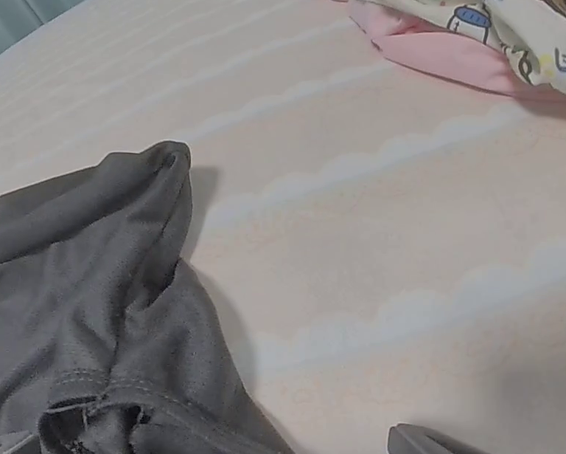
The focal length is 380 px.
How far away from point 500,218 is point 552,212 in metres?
0.022

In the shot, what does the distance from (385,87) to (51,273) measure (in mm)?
206

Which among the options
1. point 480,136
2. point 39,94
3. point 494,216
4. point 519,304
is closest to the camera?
point 519,304

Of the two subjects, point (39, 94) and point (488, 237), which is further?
point (39, 94)

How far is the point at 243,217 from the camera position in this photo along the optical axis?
178mm

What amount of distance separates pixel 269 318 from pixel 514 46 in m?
0.158

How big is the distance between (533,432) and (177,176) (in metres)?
0.168

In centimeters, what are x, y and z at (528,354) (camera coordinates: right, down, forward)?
(7.9, 3.8, 11.0)

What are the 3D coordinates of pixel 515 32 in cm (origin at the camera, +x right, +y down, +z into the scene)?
(10.2, -8.2, 14.6)

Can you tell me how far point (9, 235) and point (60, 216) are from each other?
37 mm

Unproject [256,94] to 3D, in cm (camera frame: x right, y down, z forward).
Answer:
(-1.6, -8.5, 24.2)

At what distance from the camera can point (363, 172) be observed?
6.90 inches

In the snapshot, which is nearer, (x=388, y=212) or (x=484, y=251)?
(x=484, y=251)

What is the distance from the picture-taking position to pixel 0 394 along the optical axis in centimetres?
12.4

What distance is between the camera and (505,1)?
0.472 feet

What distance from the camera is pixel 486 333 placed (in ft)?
0.387

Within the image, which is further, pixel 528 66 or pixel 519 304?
pixel 528 66

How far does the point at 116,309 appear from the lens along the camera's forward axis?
13.5cm

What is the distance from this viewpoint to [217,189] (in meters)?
0.195

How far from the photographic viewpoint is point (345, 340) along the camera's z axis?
5.09 inches

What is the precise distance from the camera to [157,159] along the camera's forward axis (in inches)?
6.96

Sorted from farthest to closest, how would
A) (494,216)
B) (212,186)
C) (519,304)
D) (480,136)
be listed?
(212,186), (480,136), (494,216), (519,304)

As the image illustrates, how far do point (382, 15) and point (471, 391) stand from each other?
217mm
